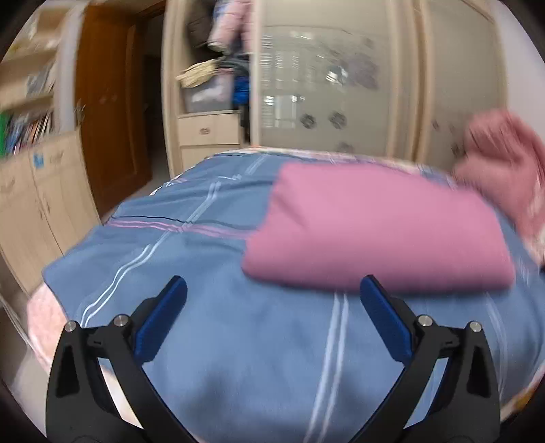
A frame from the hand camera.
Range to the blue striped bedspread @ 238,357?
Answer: About 16.1 centimetres.
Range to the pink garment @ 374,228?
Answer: About 22.7 centimetres.
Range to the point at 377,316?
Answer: About 8.5 centimetres.
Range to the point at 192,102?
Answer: About 120.2 centimetres.
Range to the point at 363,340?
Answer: About 17.2 centimetres.
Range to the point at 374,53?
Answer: About 79.3 centimetres.
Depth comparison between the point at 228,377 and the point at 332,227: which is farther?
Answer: The point at 332,227.
